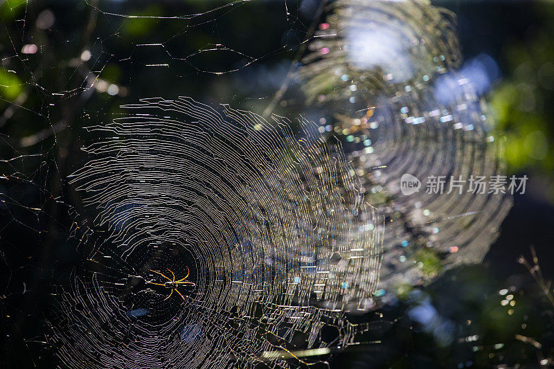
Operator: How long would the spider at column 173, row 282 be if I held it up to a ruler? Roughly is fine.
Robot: about 6 cm
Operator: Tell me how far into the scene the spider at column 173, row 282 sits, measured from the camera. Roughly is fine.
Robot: about 51 cm
